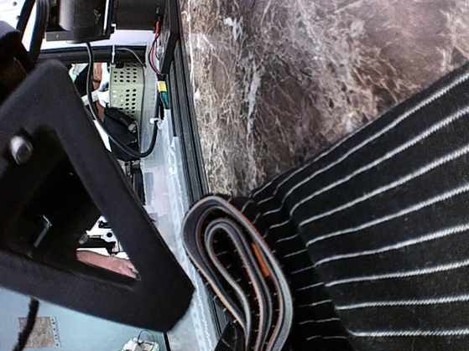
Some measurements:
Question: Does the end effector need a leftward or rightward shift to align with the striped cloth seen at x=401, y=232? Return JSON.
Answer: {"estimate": "right"}

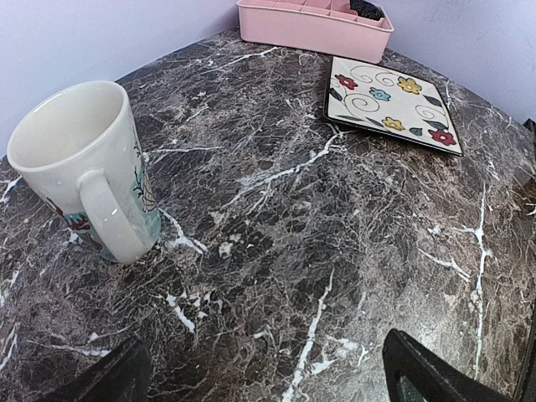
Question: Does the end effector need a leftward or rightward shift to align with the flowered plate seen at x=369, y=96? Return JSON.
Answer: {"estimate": "right"}

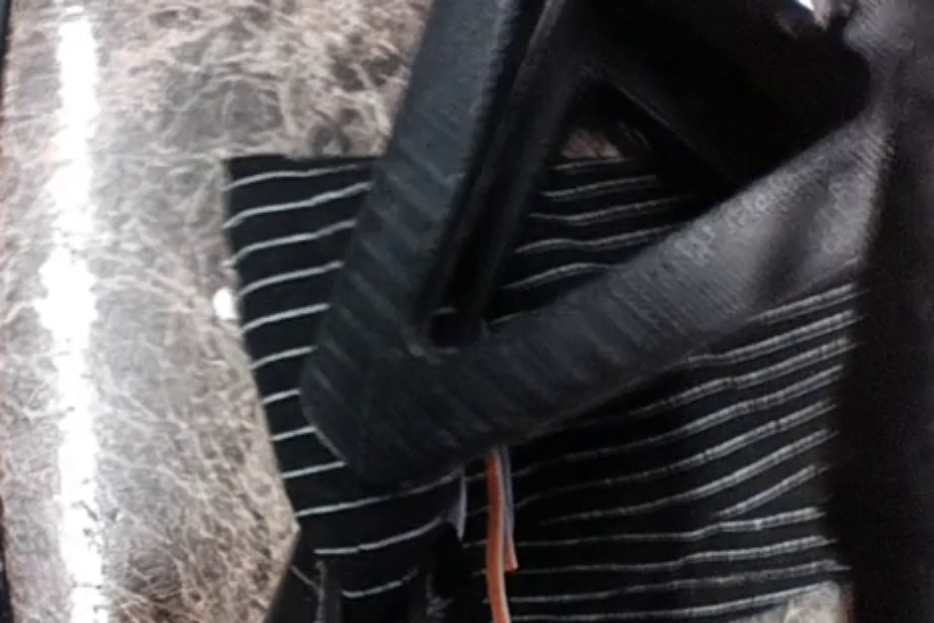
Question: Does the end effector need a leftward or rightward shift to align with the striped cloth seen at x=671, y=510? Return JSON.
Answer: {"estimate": "right"}

